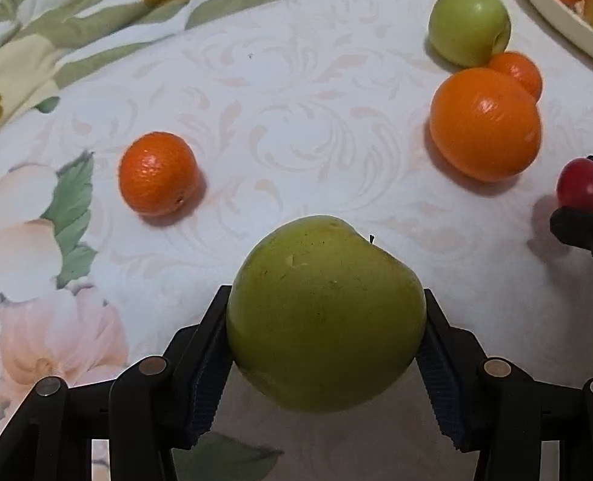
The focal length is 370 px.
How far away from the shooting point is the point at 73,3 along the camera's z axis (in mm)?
460

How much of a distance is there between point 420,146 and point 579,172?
0.267 ft

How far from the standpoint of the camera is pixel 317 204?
0.165 meters

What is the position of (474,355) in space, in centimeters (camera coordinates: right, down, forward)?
(4.2, 2.9, 7.9)

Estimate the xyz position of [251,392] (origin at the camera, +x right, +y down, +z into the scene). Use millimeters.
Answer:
(-18, 60, 138)

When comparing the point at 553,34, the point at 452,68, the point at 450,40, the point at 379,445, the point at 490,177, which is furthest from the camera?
the point at 553,34

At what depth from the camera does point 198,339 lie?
88 mm

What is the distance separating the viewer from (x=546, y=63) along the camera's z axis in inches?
8.21

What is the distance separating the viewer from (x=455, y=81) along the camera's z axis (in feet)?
0.485

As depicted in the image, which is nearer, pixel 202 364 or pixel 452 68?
pixel 202 364

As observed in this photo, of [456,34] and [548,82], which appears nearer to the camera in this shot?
[456,34]

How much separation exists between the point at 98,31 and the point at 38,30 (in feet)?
0.354

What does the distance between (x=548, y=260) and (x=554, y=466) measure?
0.107m

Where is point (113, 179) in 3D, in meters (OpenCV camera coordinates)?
(-0.091, -0.028, 0.167)

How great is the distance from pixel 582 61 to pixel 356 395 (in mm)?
318

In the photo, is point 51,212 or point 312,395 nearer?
point 312,395

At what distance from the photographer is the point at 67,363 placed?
136 millimetres

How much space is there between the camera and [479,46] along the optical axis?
0.563 ft

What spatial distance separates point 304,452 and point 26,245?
0.524 ft

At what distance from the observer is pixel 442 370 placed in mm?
80

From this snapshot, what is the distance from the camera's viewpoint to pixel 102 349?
13.9cm

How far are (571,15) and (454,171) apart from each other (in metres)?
0.188

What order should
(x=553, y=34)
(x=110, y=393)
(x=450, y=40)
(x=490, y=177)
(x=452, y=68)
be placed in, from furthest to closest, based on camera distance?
(x=553, y=34) → (x=452, y=68) → (x=450, y=40) → (x=490, y=177) → (x=110, y=393)
